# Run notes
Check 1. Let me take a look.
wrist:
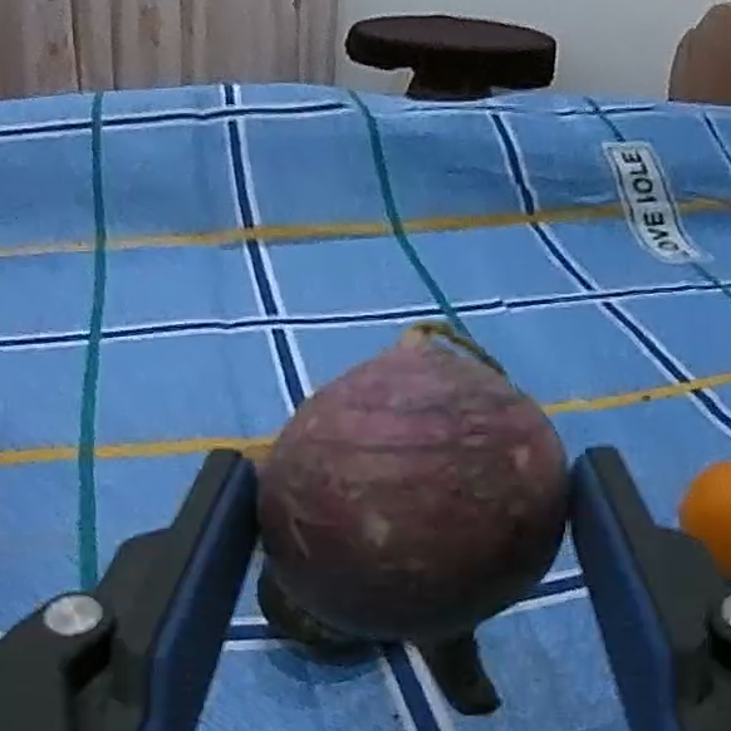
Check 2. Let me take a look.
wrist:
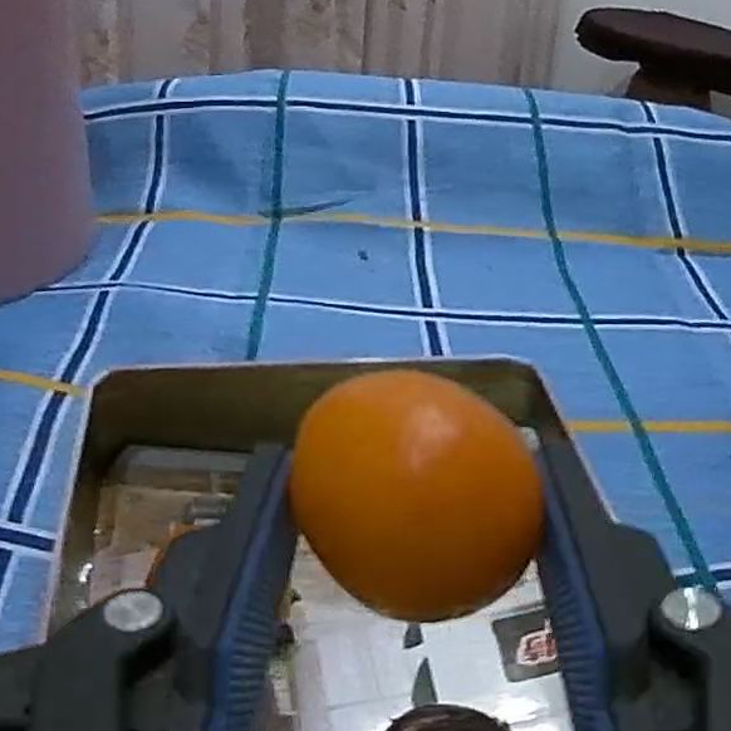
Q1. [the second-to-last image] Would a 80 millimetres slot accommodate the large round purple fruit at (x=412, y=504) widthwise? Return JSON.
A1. {"estimate": true}

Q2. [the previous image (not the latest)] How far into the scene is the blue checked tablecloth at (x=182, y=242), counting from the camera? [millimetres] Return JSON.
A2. {"estimate_mm": 380}

